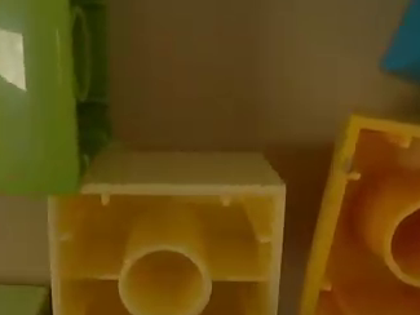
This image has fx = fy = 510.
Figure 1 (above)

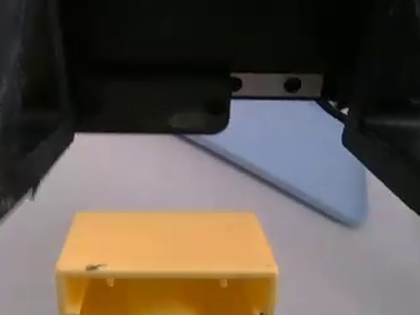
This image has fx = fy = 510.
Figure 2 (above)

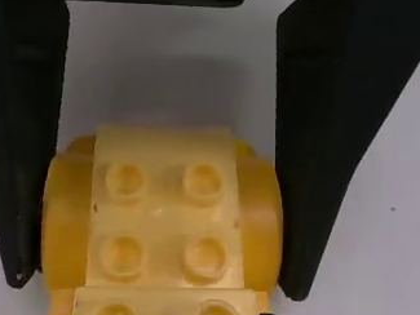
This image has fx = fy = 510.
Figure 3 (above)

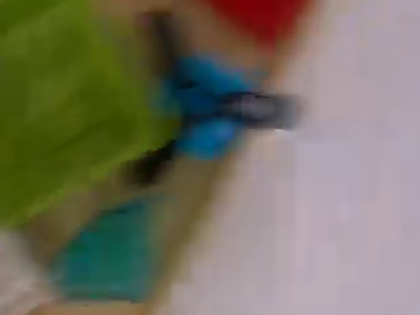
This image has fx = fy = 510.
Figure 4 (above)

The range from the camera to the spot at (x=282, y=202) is 7.9 inches.
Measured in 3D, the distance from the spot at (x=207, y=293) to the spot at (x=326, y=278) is 1.9 inches.
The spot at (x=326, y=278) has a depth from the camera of 8.0 inches.
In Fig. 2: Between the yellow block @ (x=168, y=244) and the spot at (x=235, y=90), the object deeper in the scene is the spot at (x=235, y=90).
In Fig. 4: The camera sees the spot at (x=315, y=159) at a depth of 7.9 inches.
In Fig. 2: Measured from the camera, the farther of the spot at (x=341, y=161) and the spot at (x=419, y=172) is the spot at (x=341, y=161).
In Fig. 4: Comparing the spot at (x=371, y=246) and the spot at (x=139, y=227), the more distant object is the spot at (x=371, y=246).
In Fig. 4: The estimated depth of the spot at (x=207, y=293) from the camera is 7.8 inches.
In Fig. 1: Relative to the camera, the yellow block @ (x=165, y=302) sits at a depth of 2.7 inches.
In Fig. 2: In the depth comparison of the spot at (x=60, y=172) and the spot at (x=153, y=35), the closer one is the spot at (x=153, y=35).
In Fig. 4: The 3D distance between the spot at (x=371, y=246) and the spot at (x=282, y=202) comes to 1.5 inches.
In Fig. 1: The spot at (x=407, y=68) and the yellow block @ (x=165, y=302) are 2.2 inches apart.
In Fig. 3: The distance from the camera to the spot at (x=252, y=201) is 4.5 inches.
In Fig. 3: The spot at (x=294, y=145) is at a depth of 4.6 inches.
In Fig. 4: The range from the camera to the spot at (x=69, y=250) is 6.6 inches.
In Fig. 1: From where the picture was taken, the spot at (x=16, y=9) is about 2.4 inches away.
